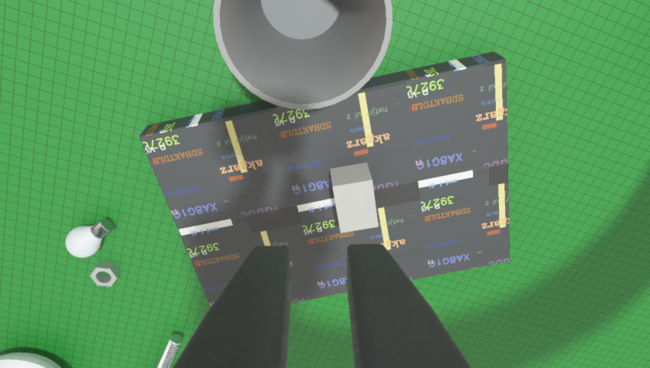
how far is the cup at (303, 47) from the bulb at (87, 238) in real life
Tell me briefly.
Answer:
Estimated: 22.6 centimeters.
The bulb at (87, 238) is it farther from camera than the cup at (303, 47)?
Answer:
Yes
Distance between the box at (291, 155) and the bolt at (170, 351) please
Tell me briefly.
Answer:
Roughly 22.9 centimeters in a straight line.
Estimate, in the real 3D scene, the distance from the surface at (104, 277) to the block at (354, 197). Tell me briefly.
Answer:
I get 23.8 centimeters.
